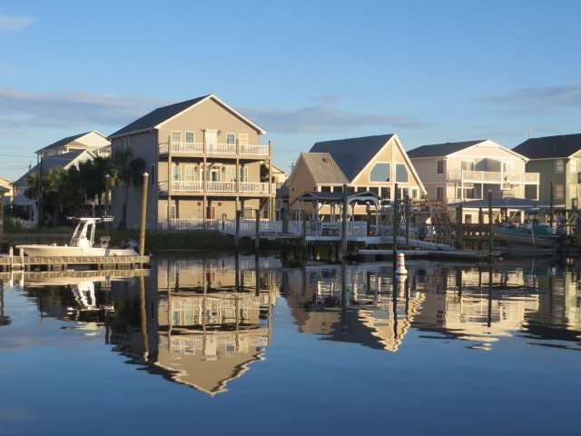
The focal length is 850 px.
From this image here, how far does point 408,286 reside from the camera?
3406cm

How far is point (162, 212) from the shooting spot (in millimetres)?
69562

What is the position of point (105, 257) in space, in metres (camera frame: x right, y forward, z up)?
(-8.88, 40.97, -1.90)

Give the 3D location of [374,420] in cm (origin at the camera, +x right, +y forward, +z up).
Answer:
(125, 1264, -300)

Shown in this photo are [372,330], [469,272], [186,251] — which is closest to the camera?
[372,330]

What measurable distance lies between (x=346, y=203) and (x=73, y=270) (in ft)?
57.9

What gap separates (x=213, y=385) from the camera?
14.7m

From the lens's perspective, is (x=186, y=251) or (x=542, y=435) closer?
(x=542, y=435)

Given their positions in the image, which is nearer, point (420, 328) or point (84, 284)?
point (420, 328)

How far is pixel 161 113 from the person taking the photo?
75000 mm

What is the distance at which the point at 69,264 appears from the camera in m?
41.9

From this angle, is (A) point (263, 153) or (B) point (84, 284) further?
(A) point (263, 153)

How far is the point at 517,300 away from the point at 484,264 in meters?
20.1

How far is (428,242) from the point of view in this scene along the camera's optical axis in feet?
188

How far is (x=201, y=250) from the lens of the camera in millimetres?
62000

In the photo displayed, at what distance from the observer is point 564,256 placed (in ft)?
201

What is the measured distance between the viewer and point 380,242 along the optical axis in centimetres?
5591

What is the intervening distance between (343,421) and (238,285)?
2182 cm

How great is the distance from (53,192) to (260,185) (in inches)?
796

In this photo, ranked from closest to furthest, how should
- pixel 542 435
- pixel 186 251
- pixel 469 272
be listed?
1. pixel 542 435
2. pixel 469 272
3. pixel 186 251

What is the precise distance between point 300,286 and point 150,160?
3998 centimetres

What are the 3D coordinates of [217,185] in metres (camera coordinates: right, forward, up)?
(-5.95, 69.44, 2.63)

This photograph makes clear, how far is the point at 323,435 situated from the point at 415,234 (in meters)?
49.5
